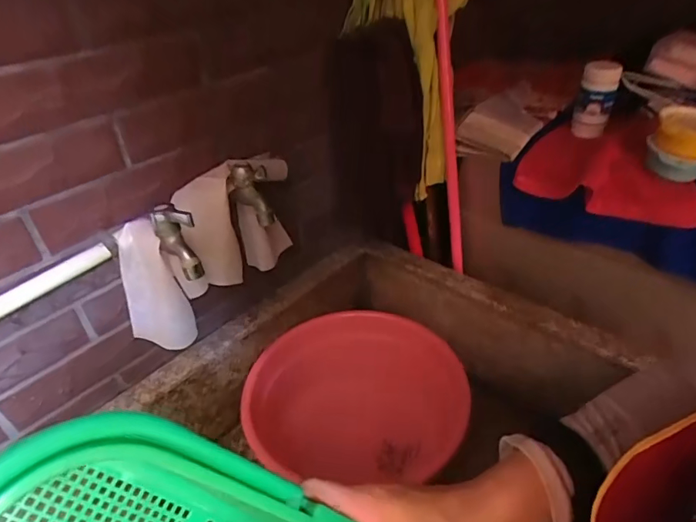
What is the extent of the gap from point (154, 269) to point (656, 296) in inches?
31.21

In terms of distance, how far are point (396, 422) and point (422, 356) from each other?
13.9cm

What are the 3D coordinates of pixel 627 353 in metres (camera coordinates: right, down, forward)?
(0.399, 0.133, 0.674)

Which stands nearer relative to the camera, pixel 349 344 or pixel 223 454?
pixel 223 454

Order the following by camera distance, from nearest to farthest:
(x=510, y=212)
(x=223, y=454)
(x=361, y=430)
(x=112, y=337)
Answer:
(x=223, y=454) → (x=112, y=337) → (x=510, y=212) → (x=361, y=430)

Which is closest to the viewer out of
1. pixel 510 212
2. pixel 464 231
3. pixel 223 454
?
pixel 223 454

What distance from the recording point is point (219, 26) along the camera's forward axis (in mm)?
571

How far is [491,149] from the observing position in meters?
0.756

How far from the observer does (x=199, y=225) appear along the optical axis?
60.8 centimetres

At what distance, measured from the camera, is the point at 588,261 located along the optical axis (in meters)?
0.871

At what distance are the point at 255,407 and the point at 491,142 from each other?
0.608 meters

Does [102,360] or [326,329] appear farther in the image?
[326,329]

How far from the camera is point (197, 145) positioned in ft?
1.975

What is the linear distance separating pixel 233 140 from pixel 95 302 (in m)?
0.337

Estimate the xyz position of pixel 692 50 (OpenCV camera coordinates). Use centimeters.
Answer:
(62.0, -37.9, 84.9)

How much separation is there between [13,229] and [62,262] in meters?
0.059

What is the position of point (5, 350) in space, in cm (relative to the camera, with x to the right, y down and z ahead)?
(-38.3, 10.0, 52.7)

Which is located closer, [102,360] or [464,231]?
[102,360]

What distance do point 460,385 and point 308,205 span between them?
1.341 ft

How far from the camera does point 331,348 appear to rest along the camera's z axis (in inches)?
35.40

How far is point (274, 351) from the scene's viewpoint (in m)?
0.851

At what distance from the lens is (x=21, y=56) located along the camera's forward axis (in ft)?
1.454

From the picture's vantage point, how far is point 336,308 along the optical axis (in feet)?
3.311
